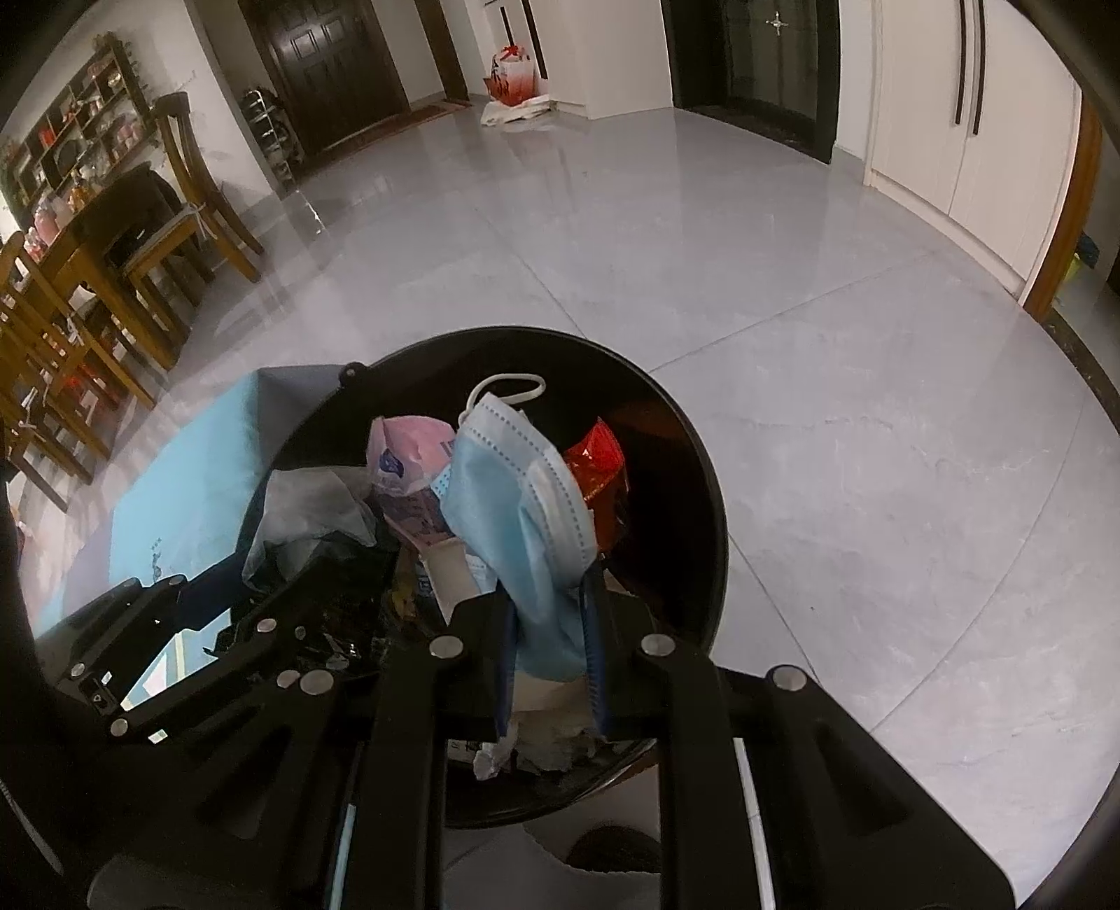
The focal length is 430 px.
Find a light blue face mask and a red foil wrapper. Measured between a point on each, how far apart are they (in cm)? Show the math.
Light blue face mask: pixel (507, 491), depth ≈ 11.5 cm
Red foil wrapper: pixel (596, 463), depth ≈ 23.5 cm
Offset in the image plane ≈ 3.5 cm
Depth offset = 23.5 - 11.5 = 12.0 cm
Distance = √(offset in the image plane² + depth offset²) = √(3.5² + 12.0²) = 12.5 cm
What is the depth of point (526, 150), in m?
1.37
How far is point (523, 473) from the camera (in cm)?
11.5
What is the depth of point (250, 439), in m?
0.27
